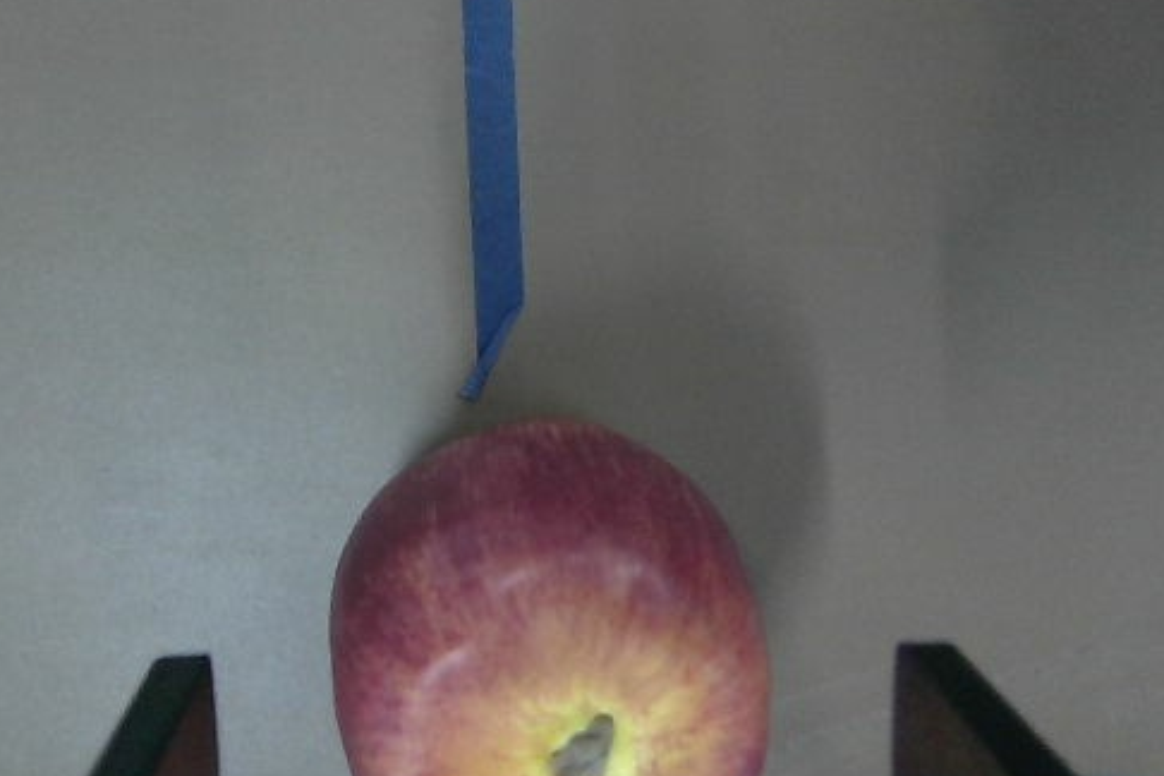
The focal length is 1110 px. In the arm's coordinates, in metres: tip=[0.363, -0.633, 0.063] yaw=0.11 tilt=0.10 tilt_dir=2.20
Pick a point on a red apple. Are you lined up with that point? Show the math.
Red apple: pixel (552, 664)
Spot straight below the gripper: (546, 652)
Error right in the image ≈ 0.001 m
Error up in the image ≈ -0.002 m
Image right, in the arm's axes = (cos(yaw), sin(yaw)) = (cos(0.11), sin(0.11)) = (0.994, 0.110)
Image up, in the arm's axes = (-sin(yaw), cos(yaw)) = (-0.110, 0.994)
Move = error right × image right + error up × image up = 0.001 × (0.994, 0.110) + (-0.002) × (-0.110, 0.994) = (0.001, -0.002) m
New position = tip + move = (0.363, -0.633) + (0.001, -0.002) = (0.364, -0.635) m
Length of the move = √(0.001² + (-0.002)²) = 0.002 m
Lined up (within 0.02 m)? 0.002 < 0.02, so yes
